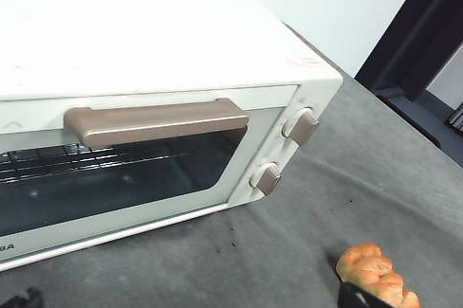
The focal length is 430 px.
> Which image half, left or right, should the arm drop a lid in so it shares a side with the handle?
left
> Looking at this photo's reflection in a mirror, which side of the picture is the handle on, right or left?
right
